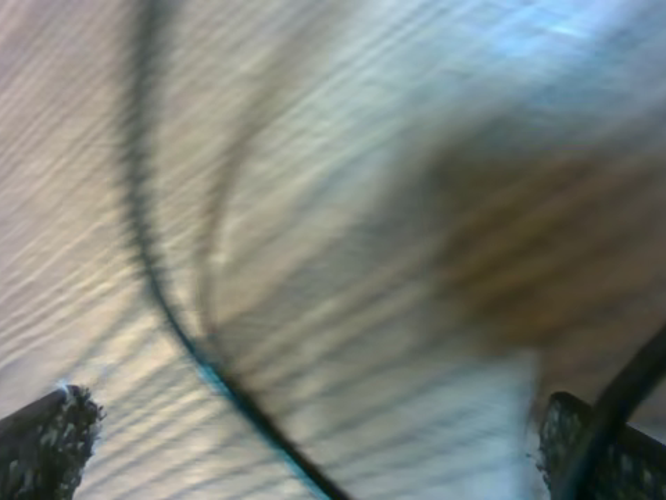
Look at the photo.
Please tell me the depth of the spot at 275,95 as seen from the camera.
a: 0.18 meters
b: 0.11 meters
b
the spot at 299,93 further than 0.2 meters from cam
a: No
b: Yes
a
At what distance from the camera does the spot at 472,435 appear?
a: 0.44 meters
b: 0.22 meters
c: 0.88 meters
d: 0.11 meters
d
